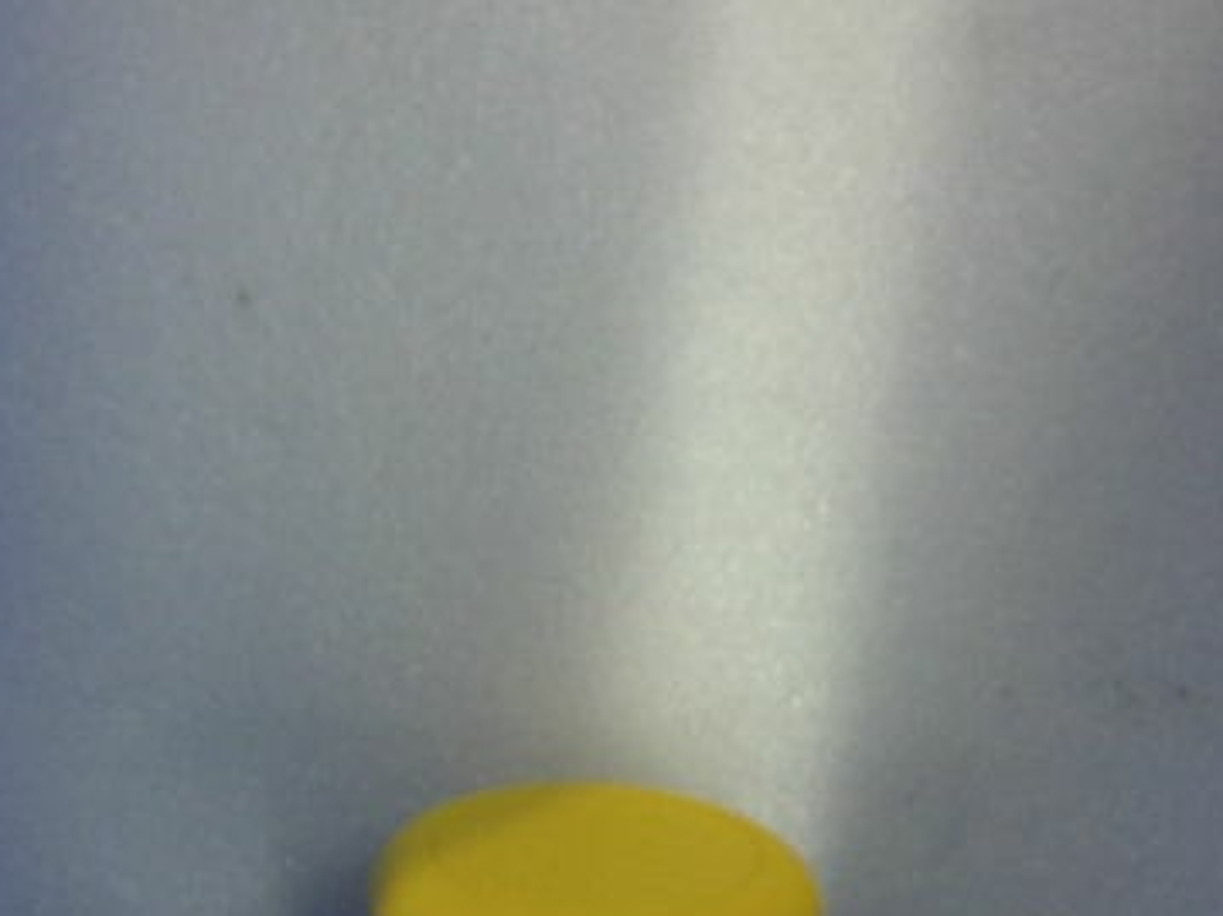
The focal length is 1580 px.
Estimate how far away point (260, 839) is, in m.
0.16
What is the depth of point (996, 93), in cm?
14.0
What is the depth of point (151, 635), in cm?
15.7
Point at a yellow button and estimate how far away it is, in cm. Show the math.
Position in the image: (584, 904)
Endpoints: (376, 907), (819, 907)
Apparent size = 819 - 376 = 443 px
Real size: about 3.9 cm
Depth = focal length * real size / apparent size = 1580 * 3.9 / 443 = 13.9 cm
